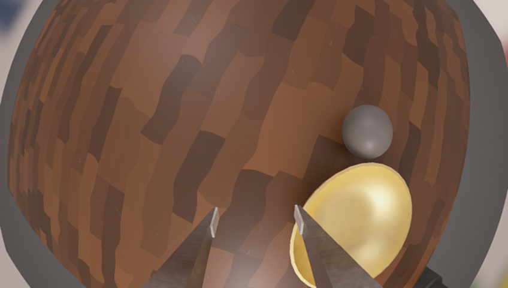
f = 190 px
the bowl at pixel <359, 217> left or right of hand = right
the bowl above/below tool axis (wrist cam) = 4.8 cm down
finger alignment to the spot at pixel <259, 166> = 0.4 cm right, 1.5 cm up
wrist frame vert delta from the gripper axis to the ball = 6.2 cm up
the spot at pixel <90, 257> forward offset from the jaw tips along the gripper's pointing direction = 1.9 cm
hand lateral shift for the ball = 10.1 cm right
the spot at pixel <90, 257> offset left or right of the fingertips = 28.4 cm left
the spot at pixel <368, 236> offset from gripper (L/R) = 14.5 cm right
